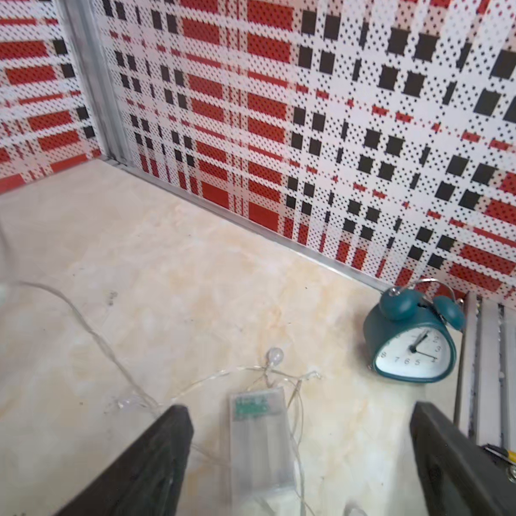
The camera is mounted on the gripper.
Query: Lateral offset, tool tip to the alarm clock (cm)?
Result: right 11.1 cm
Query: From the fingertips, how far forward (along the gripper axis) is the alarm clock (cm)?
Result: roughly 15.7 cm
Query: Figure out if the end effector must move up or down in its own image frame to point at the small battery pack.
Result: down
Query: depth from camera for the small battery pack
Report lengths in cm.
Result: roughly 25.9 cm
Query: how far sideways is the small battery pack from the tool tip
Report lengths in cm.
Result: left 3.3 cm
